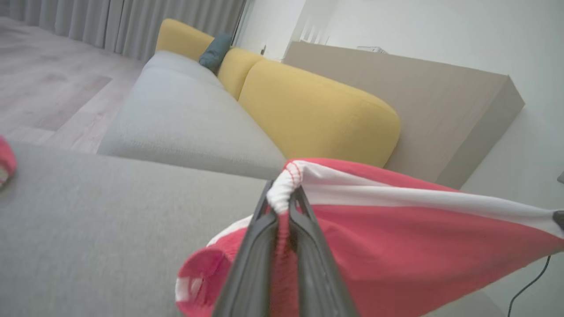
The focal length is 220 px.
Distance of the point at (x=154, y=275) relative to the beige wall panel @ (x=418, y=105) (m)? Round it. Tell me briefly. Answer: They're about 1.0 meters apart.
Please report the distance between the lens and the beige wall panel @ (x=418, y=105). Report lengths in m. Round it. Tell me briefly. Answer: It's roughly 0.8 meters from the lens.
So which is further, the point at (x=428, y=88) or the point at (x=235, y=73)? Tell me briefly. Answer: The point at (x=235, y=73) is the farther one.
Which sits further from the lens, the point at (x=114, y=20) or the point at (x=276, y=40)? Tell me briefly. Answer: Farther: the point at (x=114, y=20)
